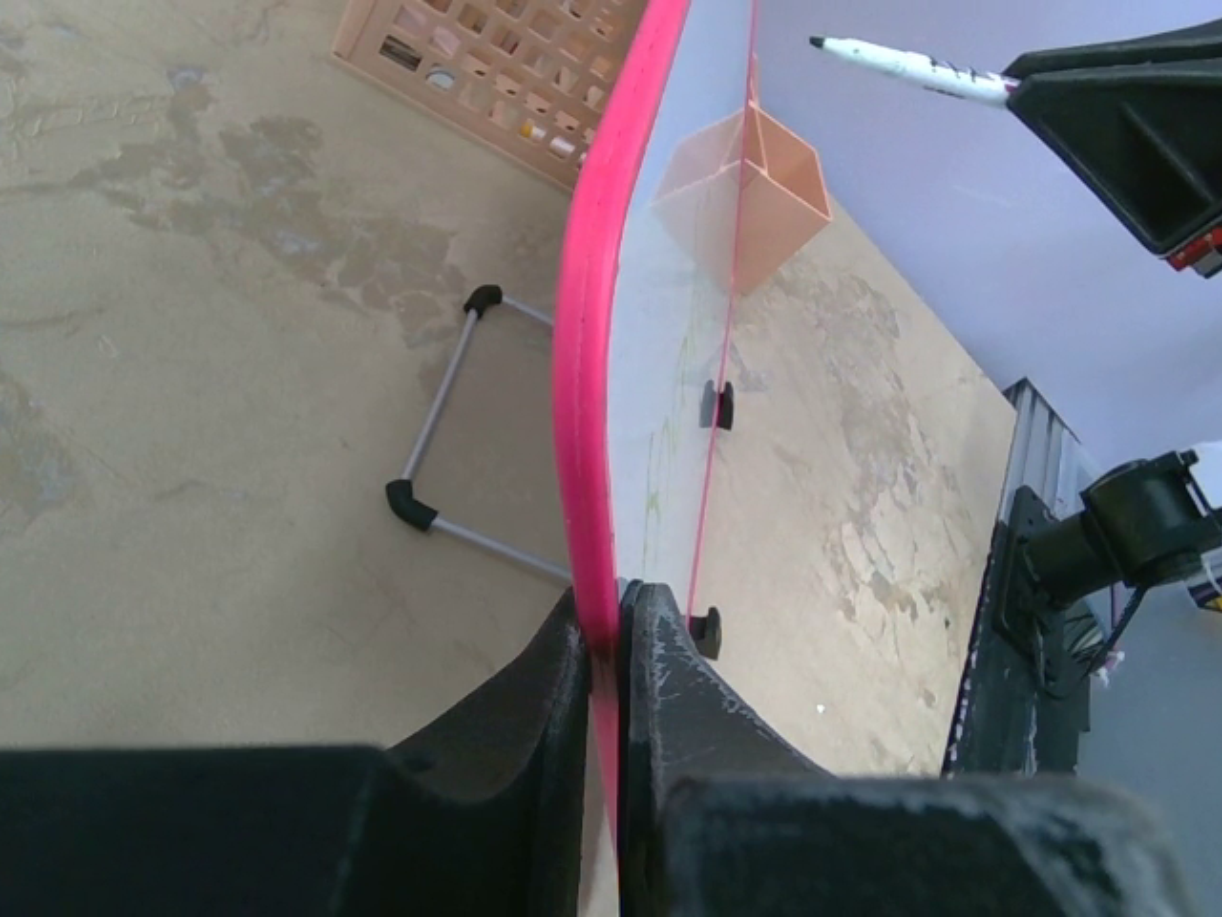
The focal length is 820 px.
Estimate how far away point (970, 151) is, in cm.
81.0
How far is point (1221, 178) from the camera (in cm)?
28.4
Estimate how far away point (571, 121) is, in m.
0.519
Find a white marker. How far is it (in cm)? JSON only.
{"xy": [984, 86], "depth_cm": 28.4}
